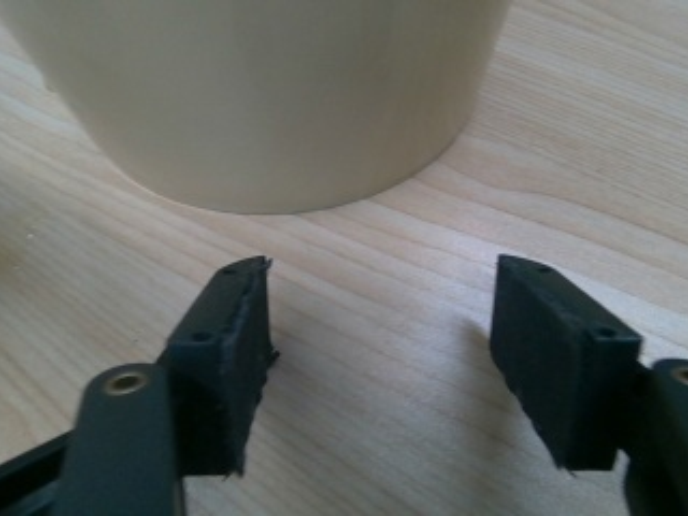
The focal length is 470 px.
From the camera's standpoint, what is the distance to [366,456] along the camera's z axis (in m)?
0.097

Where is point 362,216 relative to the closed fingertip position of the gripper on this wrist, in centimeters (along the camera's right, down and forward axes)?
(-0.4, -1.8, 1.6)

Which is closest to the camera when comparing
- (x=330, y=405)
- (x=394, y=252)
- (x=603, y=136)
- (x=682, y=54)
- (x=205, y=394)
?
(x=205, y=394)

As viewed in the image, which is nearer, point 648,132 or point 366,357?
point 366,357

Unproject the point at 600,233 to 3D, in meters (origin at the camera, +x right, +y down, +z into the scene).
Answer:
(0.069, -0.007, 0.125)

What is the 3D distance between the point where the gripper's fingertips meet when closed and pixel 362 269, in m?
0.009

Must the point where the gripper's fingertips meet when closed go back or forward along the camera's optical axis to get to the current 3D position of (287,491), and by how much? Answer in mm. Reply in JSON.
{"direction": "back", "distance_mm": 19}

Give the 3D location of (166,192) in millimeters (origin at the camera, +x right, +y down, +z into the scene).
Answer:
(-49, -18, 129)

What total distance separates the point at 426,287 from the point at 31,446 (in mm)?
94

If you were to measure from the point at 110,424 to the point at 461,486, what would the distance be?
70 millimetres

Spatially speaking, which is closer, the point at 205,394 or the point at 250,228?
the point at 205,394

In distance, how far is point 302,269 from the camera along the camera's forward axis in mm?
120

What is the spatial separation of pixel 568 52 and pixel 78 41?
6.12 inches

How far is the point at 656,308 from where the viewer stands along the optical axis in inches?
4.49

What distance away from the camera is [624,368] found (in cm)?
6.4

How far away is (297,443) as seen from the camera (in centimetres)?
9.8

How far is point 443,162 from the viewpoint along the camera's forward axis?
139 mm

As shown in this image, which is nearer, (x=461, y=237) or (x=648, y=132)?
(x=461, y=237)

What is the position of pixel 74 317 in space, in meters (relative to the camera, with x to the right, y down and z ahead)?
(-0.065, 0.014, 0.113)

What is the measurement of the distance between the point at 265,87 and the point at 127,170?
6.0 centimetres

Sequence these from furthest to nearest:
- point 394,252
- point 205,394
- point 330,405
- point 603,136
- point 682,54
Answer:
point 682,54
point 603,136
point 394,252
point 330,405
point 205,394

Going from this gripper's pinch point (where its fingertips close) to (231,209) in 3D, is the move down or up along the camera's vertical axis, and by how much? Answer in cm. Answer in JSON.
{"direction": "up", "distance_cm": 2.0}

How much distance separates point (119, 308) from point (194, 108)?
52 mm

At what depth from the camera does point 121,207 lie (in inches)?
5.10

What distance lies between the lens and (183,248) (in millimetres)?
123

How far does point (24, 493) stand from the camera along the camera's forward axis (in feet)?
0.192

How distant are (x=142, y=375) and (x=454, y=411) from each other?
0.219 feet
